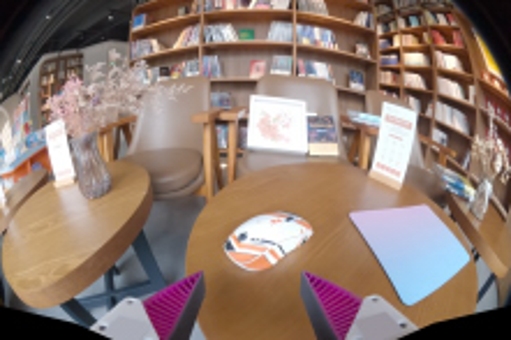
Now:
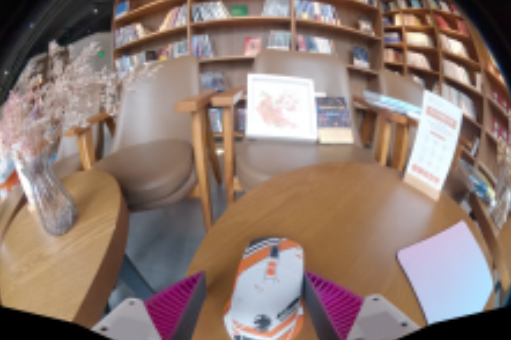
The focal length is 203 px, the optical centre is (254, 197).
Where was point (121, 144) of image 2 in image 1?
[137, 148]
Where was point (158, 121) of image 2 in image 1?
[172, 131]
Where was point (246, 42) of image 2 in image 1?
[251, 65]
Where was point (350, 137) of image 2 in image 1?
[336, 151]
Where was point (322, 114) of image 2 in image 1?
[312, 131]
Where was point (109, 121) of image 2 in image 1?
[126, 129]
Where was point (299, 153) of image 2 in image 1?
[289, 162]
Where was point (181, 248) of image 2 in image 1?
[184, 244]
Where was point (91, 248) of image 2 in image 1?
[125, 203]
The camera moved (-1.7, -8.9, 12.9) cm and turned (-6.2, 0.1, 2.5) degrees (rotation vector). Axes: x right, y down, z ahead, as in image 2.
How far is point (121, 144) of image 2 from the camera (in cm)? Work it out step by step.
In image 1: (137, 148)
Lens distortion: too large to triangulate
Depth by eye ≈ 82.4 cm
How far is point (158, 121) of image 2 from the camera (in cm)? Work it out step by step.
In image 1: (172, 131)
Lens distortion: too large to triangulate
Depth by eye ≈ 81.1 cm
